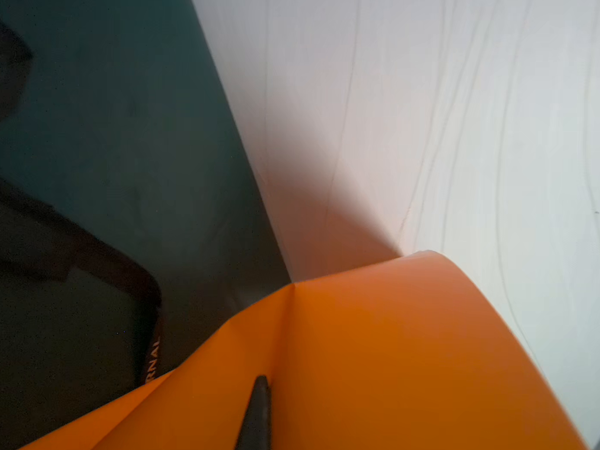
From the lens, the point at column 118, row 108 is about 9 inches away.
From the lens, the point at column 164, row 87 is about 11 inches away.
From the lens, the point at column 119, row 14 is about 9 inches away.
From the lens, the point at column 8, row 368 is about 6 inches away.
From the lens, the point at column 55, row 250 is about 7 inches away.
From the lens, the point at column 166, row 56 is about 11 inches away.
